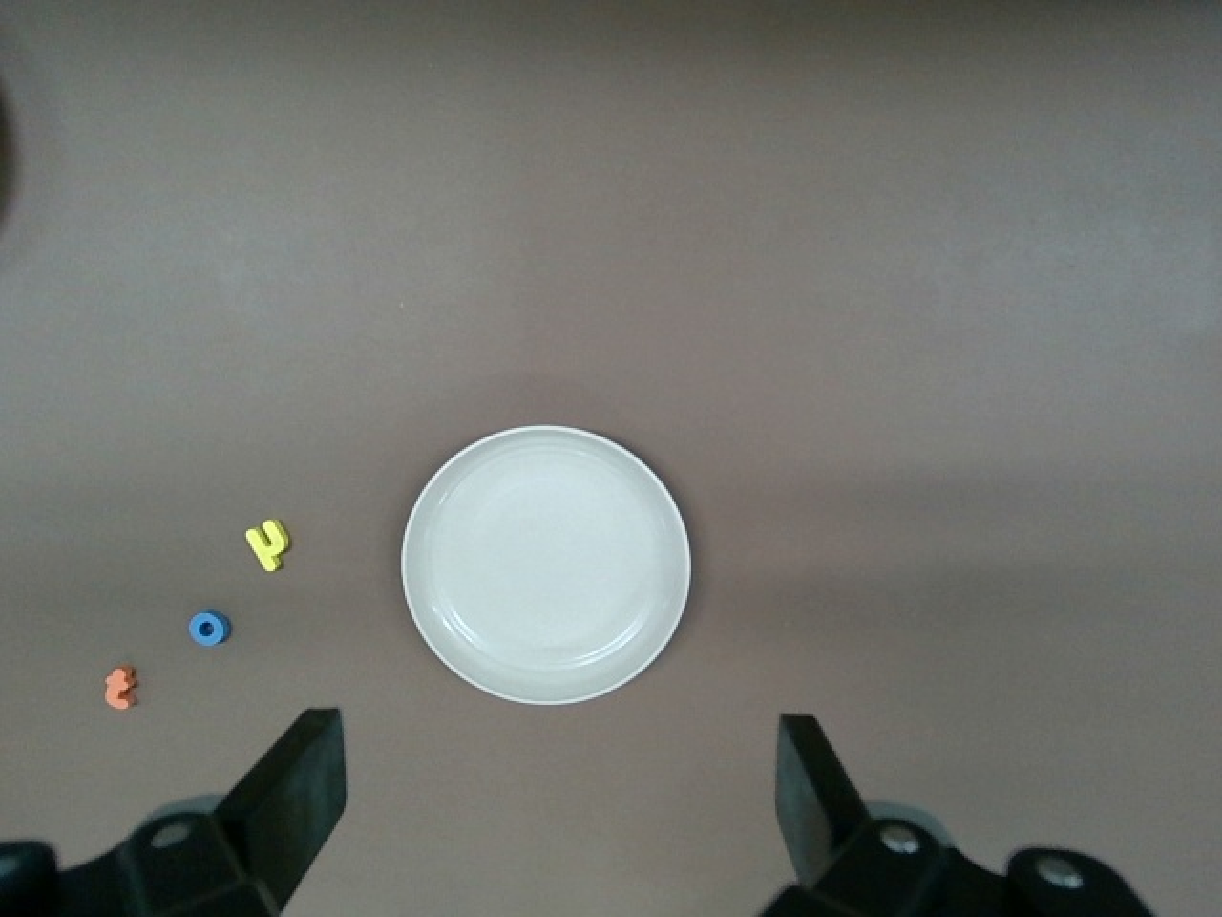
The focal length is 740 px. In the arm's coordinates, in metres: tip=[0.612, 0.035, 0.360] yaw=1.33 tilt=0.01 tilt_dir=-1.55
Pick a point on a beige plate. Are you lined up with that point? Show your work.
Beige plate: at (548, 562)
Spot straight below the gripper: (602, 486)
Gap right in the image: about -0.039 m
Gap up in the image: about -0.055 m
Image right, in the arm's axes = (cos(yaw), sin(yaw)) = (cos(1.33), sin(1.33)) = (0.238, 0.971)
Image up, in the arm's axes = (-sin(yaw), cos(yaw)) = (-0.971, 0.238)
Move = gap right * image right + gap up * image up = -0.039 * (0.238, 0.971) + (-0.055) * (-0.971, 0.238) = (0.044, -0.051) m
New position = tip + move = (0.612, 0.035) + (0.044, -0.051) = (0.656, -0.016) m
Distance to move = sqrt(0.044^2 + (-0.051)^2) = 0.067 m
Lined up (within 0.02 m)? 0.067 >= 0.02, so no
